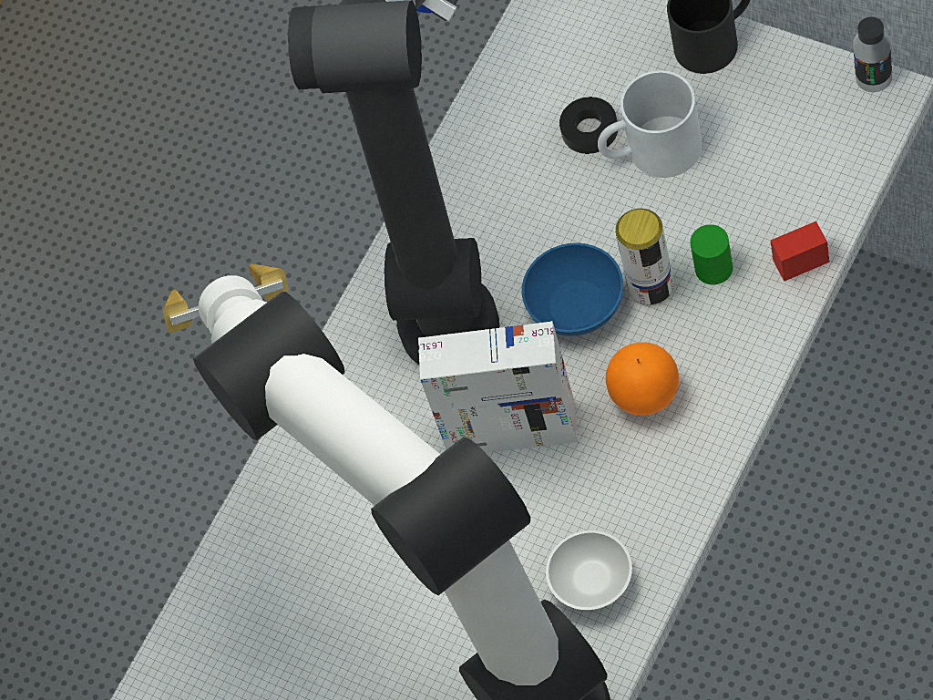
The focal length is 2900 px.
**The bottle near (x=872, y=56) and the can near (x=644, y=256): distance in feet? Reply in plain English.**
Straight line: 1.2 ft.

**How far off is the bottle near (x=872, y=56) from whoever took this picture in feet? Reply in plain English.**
The camera is 11.0 ft from the bottle near (x=872, y=56).

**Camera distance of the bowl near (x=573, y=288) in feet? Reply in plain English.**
Somewhere near 11.0 ft.

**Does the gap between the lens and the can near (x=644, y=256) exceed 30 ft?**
no

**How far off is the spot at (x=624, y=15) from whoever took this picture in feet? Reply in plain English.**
It's about 11.6 ft away.

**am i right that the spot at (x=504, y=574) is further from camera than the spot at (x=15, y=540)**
no

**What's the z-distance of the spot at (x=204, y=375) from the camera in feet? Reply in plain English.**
9.6 ft, roughly.

